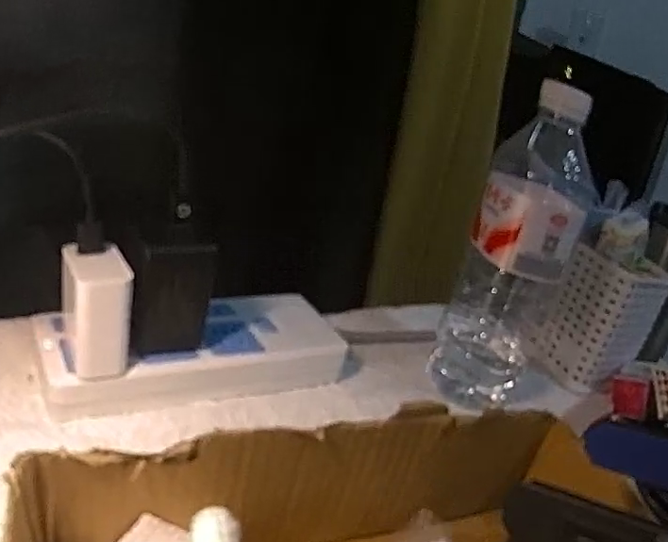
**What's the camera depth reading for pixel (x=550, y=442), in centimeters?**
It's roughly 28.5 centimetres from the lens.

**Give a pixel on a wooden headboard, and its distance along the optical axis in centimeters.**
I can't answer that: there isn't a wooden headboard in the photo.

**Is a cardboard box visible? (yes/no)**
yes

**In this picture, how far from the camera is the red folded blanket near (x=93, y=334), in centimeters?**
I can't see the red folded blanket here.

